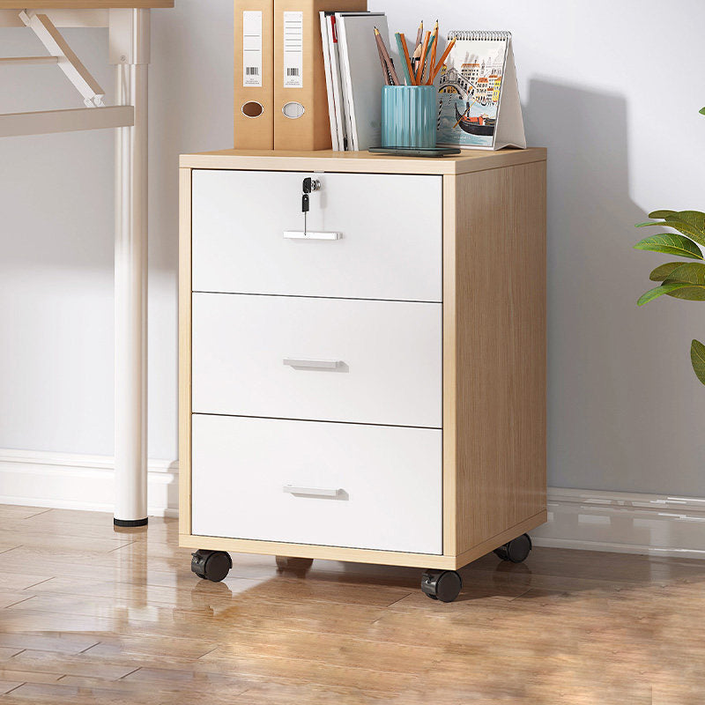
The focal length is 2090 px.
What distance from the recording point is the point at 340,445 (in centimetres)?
343

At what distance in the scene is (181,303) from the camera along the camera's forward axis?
3520 mm

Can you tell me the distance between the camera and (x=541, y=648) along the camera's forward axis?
3128mm

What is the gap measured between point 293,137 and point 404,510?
26.9 inches

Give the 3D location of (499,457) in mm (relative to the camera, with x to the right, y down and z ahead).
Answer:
(253, 182, 3600)

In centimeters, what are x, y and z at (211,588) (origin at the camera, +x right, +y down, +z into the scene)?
(-24, 41, 359)

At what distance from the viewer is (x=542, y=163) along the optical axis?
3.82 meters

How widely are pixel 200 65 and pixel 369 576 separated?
46.1 inches

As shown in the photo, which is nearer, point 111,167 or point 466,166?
point 466,166

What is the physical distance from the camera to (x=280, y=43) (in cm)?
359

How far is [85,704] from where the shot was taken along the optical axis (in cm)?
278

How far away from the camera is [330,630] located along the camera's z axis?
3.25 meters

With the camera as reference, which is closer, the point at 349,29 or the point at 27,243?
the point at 349,29

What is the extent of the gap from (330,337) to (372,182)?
27 cm

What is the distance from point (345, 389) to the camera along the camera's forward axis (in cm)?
340

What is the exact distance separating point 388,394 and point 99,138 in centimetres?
128

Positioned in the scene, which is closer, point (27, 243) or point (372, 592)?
point (372, 592)

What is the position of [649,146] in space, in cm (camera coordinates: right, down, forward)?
(55, -38, 384)

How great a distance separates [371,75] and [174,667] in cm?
122

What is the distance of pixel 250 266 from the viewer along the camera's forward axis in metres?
3.43

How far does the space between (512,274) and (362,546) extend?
564 mm
